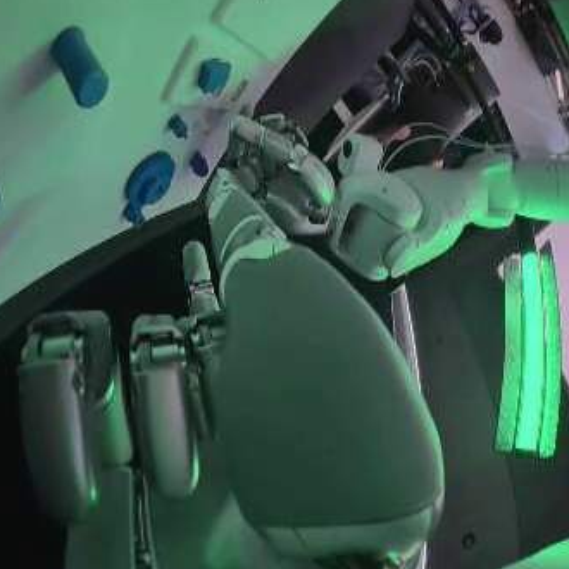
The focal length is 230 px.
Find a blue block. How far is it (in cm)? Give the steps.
Location: (214, 76)
Edge pixels: (214, 59), (214, 93)
Size in the image = 93 − 59 = 34 px
Physical size ≈ 2.5 cm
Depth = focal length × physical size ÷ size in the image = 230 × 2.5 ÷ 34 = 16.9 cm
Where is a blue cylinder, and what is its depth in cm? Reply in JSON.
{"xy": [87, 81], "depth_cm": 6.3}
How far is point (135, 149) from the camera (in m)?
0.184
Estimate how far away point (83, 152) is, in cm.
13.4
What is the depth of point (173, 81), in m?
0.152
